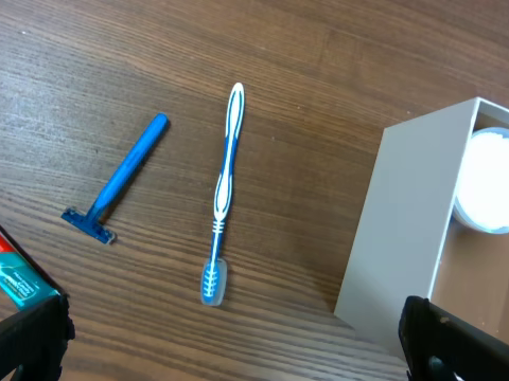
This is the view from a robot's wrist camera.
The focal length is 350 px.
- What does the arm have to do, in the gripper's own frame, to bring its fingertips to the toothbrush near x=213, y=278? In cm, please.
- Move 2 centimeters to the left, 11 centimeters down and 14 centimeters forward.
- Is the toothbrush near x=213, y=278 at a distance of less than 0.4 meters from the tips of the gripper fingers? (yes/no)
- Yes
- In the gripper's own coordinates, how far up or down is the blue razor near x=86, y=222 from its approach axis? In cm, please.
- For the arm to point straight at the blue razor near x=86, y=222, its up/down shift in the gripper frame is 7 centimeters down.
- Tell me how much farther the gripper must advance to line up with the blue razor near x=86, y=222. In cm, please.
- Roughly 15 centimeters.
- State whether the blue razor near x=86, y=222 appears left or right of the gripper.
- Left, that's it.
